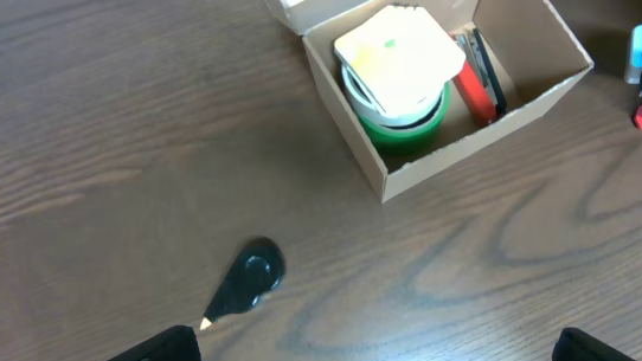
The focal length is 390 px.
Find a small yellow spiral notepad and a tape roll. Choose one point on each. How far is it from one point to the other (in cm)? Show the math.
Small yellow spiral notepad: pixel (402, 57), depth ≈ 30.5 cm
Tape roll: pixel (365, 110), depth ≈ 31.4 cm
Offset across the image ≈ 5.0 cm
Depth offset = 31.4 − 30.5 = 0.9 cm
Total distance = √(offset across the image² + depth offset²) = √(5.0² + 0.9²) = 5.1 cm
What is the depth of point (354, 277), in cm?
36.6
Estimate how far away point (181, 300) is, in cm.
36.3
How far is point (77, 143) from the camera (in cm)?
39.4
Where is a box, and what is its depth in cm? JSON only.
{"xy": [541, 60], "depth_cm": 34.7}
